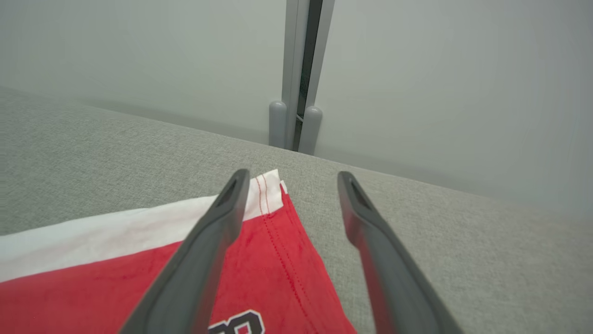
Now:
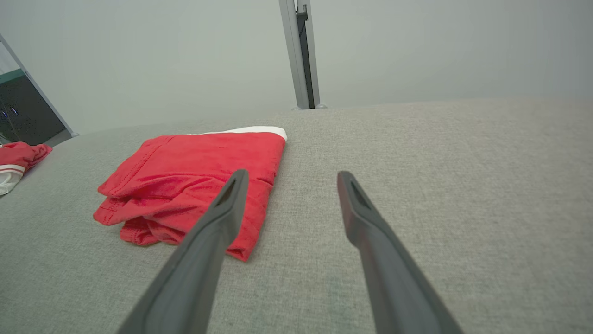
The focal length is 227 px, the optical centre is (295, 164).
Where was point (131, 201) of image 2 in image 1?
out of view
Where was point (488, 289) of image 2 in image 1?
out of view
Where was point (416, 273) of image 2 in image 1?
on the gripper
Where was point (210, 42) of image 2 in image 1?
out of view
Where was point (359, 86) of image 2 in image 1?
[374, 100]
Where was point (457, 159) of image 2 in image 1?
out of view
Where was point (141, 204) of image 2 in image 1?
out of view
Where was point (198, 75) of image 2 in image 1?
[132, 11]
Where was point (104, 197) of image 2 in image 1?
out of view
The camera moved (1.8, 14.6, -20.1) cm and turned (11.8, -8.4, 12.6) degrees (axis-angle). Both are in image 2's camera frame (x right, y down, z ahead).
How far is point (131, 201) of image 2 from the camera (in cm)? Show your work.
In image 1: out of view, so can't triangulate
Depth ≈ 19.4 cm
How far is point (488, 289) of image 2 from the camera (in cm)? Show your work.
In image 1: out of view, so can't triangulate
Depth ≈ 12.9 cm
